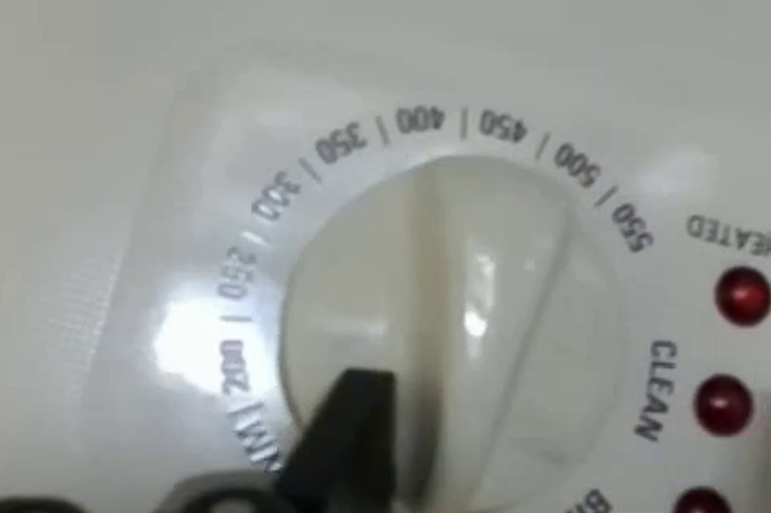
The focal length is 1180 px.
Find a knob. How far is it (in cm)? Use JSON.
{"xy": [448, 290], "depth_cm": 17.4}
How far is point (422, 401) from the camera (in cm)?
17.2
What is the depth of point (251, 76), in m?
0.179
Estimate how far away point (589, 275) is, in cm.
18.0
